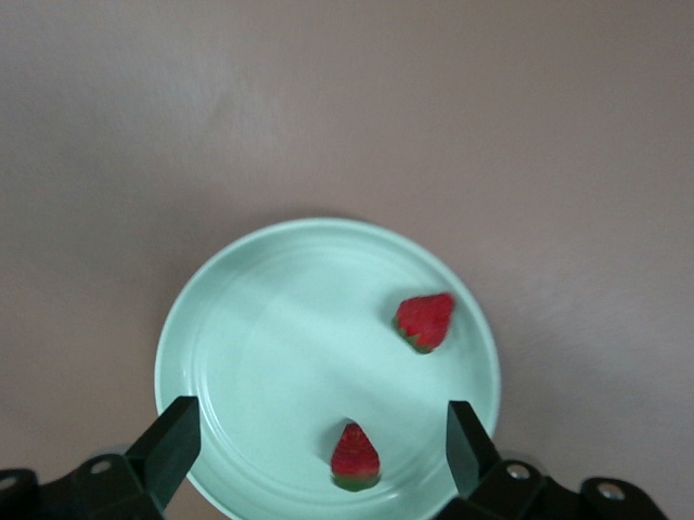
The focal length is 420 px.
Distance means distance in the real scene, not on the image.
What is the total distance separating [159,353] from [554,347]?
23.8cm

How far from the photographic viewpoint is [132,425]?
27.7cm

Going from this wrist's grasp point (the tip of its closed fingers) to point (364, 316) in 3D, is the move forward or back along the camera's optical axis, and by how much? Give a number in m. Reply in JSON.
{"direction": "forward", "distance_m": 0.093}

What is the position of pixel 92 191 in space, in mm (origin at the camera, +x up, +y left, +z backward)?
(46, 161, -260)

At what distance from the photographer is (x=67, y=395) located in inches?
10.87

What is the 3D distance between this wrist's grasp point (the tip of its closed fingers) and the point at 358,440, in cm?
10.8

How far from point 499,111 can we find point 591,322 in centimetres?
14.1

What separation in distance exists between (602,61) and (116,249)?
0.313 m

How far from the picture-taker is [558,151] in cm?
24.7

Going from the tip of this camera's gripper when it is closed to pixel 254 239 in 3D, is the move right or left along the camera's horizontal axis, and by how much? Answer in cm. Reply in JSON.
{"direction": "left", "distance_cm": 4.3}

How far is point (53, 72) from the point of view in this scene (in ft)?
0.826

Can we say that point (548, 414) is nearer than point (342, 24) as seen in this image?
No

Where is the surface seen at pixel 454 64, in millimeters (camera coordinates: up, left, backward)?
(117, -61, -243)

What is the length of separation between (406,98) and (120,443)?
0.288 meters

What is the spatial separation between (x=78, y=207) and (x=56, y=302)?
0.064 metres

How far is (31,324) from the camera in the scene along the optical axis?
0.890ft

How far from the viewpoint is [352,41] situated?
24.3 centimetres

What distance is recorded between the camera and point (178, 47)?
247 millimetres

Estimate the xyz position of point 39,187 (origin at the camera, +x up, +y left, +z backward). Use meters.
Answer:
(0.048, 0.195, -0.261)

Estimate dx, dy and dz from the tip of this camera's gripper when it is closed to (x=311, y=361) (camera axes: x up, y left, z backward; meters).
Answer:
(0.002, 0.014, -0.097)

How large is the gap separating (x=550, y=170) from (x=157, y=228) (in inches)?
9.50

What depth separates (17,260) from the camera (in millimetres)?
267

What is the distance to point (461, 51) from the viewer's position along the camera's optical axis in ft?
0.794

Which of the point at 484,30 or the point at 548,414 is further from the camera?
the point at 548,414

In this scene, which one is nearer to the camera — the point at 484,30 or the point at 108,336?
the point at 484,30
